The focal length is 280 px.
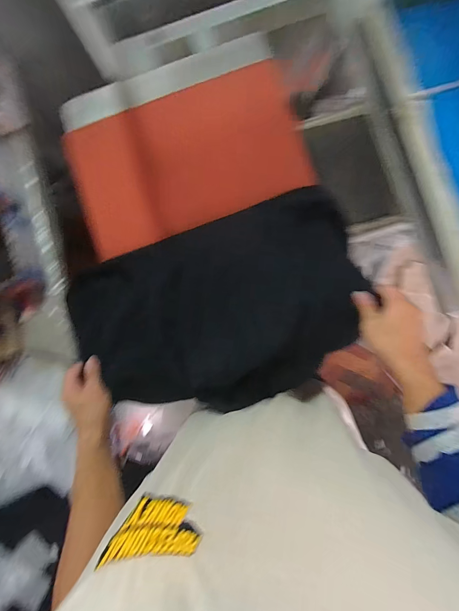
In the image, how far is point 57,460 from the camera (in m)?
0.608

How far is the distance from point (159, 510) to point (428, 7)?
65.9 cm

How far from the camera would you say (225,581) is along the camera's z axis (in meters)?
0.172

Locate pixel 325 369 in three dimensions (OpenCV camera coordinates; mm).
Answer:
(493, 330, 1425)

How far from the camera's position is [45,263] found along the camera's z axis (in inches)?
26.20

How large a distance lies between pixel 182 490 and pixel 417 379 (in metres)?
0.309

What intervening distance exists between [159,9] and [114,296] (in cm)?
68.2

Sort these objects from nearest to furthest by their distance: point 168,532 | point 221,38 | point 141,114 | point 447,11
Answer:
1. point 168,532
2. point 447,11
3. point 141,114
4. point 221,38

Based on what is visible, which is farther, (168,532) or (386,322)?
(386,322)

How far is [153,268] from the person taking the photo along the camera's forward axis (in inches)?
19.30

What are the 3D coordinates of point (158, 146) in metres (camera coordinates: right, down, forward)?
(-0.123, -0.277, 0.485)

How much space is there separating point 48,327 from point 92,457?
0.380 meters

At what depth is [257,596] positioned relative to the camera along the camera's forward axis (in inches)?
6.40

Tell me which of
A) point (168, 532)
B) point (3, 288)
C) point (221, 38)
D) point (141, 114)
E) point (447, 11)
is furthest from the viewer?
point (221, 38)

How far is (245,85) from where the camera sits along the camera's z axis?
477mm

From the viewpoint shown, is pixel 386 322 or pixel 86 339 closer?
pixel 386 322

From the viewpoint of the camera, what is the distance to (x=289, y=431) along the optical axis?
327mm

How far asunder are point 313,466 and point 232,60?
67.5 centimetres

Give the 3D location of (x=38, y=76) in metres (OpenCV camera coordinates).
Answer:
(-0.468, -0.561, 0.683)

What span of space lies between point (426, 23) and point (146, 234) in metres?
0.494

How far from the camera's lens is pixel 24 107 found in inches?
26.59

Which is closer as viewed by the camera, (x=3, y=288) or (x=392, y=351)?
(x=392, y=351)

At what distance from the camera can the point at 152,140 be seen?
48.2 centimetres
